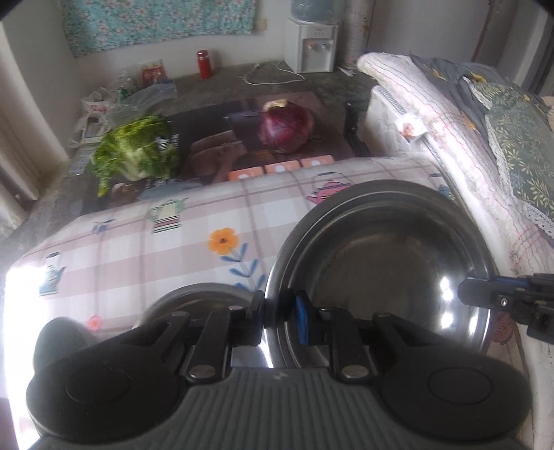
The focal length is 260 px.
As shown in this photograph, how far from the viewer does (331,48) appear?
1.300 m

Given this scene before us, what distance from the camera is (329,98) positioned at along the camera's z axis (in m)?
1.284

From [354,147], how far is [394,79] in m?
0.298

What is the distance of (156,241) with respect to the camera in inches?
11.91

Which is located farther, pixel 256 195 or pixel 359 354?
pixel 256 195

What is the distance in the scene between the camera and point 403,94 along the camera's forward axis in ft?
1.348

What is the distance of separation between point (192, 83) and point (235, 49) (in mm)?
381

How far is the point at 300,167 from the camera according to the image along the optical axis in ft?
1.418

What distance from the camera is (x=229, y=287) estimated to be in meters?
0.225

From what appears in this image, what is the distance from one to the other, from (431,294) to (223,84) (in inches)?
63.33

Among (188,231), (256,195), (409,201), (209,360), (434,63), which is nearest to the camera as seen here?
(209,360)

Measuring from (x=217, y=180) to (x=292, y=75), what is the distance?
1.376 meters

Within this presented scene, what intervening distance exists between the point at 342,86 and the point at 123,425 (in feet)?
5.563

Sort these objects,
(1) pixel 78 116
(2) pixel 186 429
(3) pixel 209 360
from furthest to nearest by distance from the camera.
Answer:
1. (1) pixel 78 116
2. (3) pixel 209 360
3. (2) pixel 186 429

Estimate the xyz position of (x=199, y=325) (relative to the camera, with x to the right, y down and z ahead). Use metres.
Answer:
(-0.031, 0.035, 0.093)

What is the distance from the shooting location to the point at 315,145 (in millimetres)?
457

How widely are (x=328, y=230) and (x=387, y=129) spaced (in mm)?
513

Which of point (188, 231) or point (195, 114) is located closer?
point (188, 231)

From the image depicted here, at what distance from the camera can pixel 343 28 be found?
1247 mm

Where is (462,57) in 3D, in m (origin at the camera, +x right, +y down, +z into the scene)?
(1.655, -1.620, 1.461)

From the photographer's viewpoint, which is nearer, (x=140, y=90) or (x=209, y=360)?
(x=209, y=360)

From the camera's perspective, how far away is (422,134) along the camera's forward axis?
1.323 feet

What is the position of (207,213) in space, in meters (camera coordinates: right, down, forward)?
(-0.093, -0.030, 0.325)
